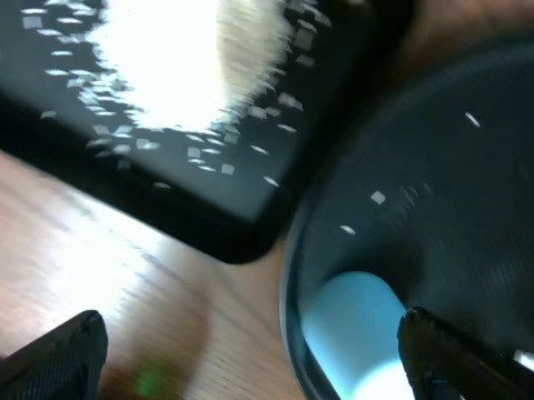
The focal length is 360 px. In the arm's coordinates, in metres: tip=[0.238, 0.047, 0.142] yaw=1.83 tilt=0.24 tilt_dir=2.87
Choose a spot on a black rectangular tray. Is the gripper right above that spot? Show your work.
Black rectangular tray: at (225, 211)
Spot straight below the gripper: (225, 195)
Error right in the image ≈ 0.000 m
Error up in the image ≈ -0.011 m
Image right, in the arm's axes = (cos(yaw), sin(yaw)) = (cos(1.83), sin(1.83)) = (-0.256, 0.967)
Image up, in the arm's axes = (-sin(yaw), cos(yaw)) = (-0.967, -0.256)
Move = error right × image right + error up × image up = 0.000 × (-0.256, 0.967) + (-0.011) × (-0.967, -0.256) = (0.011, 0.003) m
Target = tip + move = (0.238, 0.047) + (0.011, 0.003) = (0.249, 0.050) m
Distance to move = √(0.011² + 0.003²) = 0.011 m
Lined up (within 0.02 m)? 0.011 < 0.02, so yes
